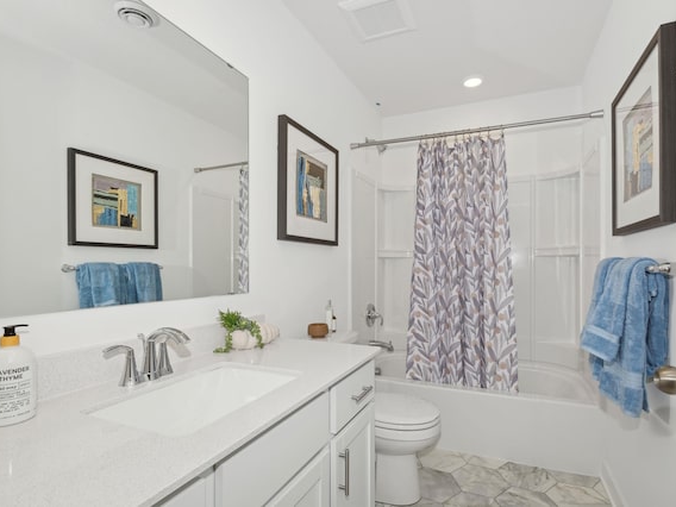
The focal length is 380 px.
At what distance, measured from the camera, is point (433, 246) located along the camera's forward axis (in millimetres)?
2590

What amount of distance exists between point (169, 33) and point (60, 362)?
3.50 ft

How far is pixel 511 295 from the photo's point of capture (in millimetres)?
2360

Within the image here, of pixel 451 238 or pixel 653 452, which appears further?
pixel 451 238

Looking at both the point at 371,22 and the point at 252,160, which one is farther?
the point at 371,22

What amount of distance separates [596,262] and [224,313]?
208 centimetres

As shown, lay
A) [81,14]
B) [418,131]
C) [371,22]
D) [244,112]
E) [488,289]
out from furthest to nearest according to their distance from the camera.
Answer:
[418,131] → [488,289] → [371,22] → [244,112] → [81,14]

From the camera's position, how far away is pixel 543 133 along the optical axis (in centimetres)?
290

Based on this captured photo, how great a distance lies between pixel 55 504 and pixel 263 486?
400 mm

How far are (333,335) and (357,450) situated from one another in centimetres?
86

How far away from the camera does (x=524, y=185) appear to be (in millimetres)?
3017

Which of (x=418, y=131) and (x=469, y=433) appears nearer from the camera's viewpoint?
(x=469, y=433)

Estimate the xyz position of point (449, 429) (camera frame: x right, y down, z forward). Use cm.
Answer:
(67, 106, 230)

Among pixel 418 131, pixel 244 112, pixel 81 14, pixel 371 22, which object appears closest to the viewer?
pixel 81 14

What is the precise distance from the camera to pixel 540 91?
2823 mm

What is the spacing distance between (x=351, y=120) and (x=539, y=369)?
2286 mm

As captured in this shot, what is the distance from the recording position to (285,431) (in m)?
0.89

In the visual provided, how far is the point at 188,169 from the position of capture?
1369 millimetres

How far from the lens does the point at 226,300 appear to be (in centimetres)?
152

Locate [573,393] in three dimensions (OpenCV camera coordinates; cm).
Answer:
(157, 93, 253)

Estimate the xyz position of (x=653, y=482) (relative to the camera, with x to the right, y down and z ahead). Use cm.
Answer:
(114, 83, 136)

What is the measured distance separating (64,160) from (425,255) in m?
2.07

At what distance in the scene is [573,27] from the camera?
204cm
